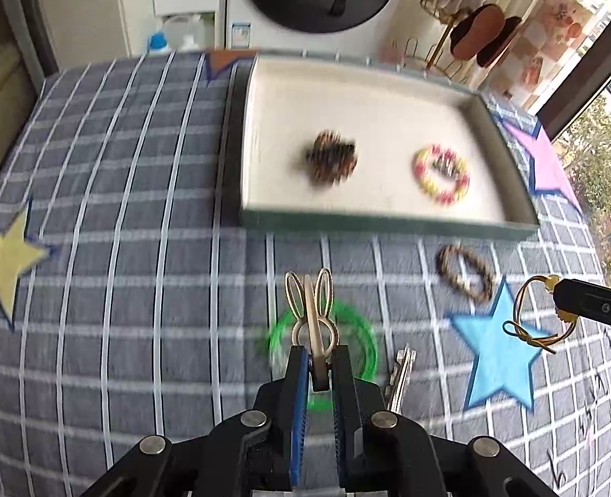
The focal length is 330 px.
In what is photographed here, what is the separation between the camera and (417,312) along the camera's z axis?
0.821 ft

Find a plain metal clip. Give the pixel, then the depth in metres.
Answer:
(400, 375), 0.221 metres

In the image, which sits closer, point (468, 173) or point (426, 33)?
point (468, 173)

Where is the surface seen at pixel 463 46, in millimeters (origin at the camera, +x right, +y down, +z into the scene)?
(482, -646, 802)

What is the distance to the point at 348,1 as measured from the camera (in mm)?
871

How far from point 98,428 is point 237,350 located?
125 millimetres

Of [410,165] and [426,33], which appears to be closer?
[410,165]

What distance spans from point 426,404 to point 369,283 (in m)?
0.11

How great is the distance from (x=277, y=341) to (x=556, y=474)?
1.025ft

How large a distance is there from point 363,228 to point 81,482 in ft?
1.00

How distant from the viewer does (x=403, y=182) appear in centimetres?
30.2

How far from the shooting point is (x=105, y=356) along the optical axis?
19.9 centimetres

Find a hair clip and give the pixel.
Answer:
(312, 314)

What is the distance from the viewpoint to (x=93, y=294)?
0.711 ft

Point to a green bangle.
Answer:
(349, 333)

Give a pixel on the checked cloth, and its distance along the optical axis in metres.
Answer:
(132, 226), 0.246 metres

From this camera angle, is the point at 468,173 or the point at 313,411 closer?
the point at 313,411

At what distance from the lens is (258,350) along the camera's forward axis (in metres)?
0.22

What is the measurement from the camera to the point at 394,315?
0.808 ft

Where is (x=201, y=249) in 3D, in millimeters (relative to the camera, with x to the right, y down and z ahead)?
(-81, 0, 246)

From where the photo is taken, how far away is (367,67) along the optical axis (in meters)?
0.34
